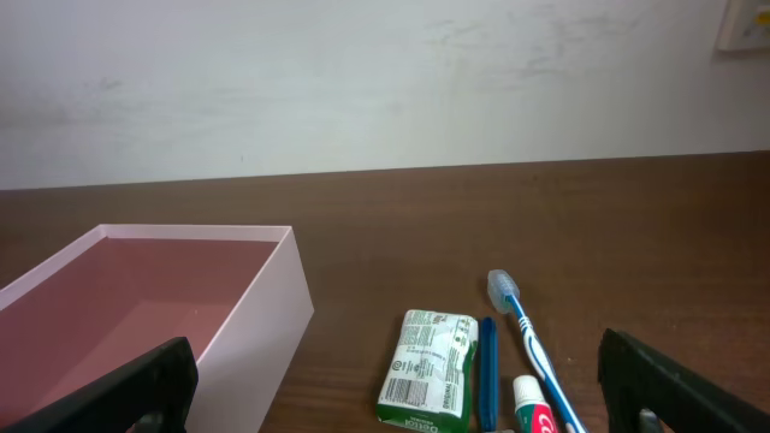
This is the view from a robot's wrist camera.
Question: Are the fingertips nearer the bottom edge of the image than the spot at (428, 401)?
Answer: No

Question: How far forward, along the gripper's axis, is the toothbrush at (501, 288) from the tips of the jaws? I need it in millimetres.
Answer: 202 millimetres

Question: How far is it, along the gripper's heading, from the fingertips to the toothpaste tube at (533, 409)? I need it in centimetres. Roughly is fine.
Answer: 9 centimetres

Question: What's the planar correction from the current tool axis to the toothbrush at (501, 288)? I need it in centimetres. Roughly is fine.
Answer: 10 centimetres to the right, 12 centimetres down

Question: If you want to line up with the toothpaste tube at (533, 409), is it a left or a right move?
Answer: Right

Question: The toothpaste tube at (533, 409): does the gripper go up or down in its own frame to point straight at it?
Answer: Down

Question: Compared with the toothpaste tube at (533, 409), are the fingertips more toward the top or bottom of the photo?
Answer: Top

